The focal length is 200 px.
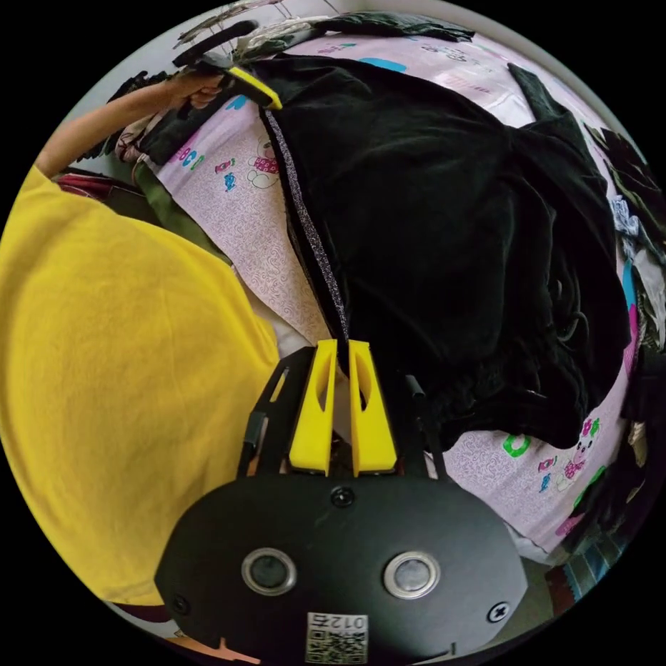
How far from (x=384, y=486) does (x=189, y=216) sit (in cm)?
45.6

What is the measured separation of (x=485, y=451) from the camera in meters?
0.193

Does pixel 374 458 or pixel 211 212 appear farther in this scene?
pixel 211 212

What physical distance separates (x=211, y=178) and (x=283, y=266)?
27.4 centimetres

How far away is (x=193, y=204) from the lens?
0.279 m

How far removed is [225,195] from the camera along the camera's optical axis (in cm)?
26.9

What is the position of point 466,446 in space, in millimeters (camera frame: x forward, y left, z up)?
(203, -177, -147)

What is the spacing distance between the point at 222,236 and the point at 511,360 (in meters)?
0.435

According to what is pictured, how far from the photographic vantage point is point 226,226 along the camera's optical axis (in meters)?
0.270

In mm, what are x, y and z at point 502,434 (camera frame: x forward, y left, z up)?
(190, -228, -133)

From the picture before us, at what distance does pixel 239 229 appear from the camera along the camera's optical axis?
267 millimetres

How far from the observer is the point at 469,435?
203 mm

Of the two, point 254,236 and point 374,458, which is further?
point 254,236

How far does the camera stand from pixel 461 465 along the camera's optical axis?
0.654 feet

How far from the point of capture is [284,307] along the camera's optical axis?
24.4cm

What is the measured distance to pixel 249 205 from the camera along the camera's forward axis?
0.856 ft

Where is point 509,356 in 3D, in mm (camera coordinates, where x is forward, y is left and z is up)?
(175, -203, -25)

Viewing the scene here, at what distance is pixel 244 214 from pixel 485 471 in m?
0.517

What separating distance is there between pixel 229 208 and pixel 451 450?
0.488 meters
